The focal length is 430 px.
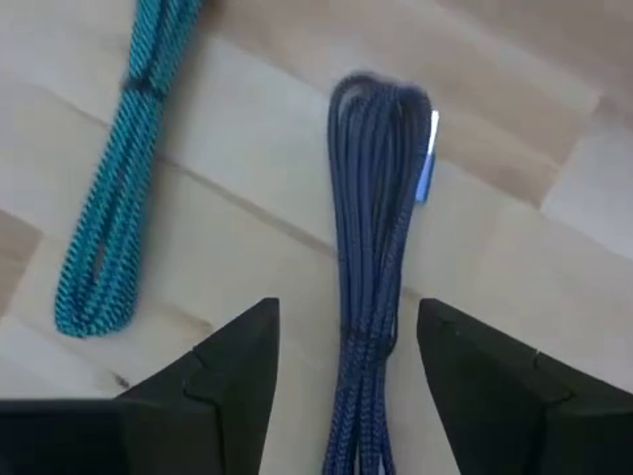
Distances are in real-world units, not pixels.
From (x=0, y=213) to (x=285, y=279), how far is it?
10.4 cm

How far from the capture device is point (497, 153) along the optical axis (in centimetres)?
14.5

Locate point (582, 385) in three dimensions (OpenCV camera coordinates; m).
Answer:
(0.039, 0.022, 0.063)

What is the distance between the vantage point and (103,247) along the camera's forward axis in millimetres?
136

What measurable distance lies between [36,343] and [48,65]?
98mm

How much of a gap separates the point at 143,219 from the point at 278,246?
0.149 feet

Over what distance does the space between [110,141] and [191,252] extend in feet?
0.14

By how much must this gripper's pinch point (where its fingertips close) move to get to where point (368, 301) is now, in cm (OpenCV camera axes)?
(0.7, 0.1, 2.7)

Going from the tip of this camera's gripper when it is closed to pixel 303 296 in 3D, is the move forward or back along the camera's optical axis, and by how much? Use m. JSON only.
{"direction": "forward", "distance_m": 0.038}

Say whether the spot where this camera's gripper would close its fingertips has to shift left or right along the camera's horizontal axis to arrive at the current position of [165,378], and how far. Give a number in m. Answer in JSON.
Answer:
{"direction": "left", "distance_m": 0.032}

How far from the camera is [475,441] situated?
78 mm

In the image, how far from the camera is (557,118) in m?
0.14

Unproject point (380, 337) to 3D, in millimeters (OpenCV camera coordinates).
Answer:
(20, 32, 137)

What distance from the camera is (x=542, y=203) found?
0.475 feet

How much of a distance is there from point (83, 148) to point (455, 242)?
13.2 centimetres

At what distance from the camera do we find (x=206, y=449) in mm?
52

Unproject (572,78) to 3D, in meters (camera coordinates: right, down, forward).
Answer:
(0.086, -0.053, 0.144)

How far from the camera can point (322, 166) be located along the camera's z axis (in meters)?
0.15

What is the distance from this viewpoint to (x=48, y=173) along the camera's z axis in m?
0.15

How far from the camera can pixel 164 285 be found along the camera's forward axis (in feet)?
0.48

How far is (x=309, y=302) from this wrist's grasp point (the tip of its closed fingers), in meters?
0.04
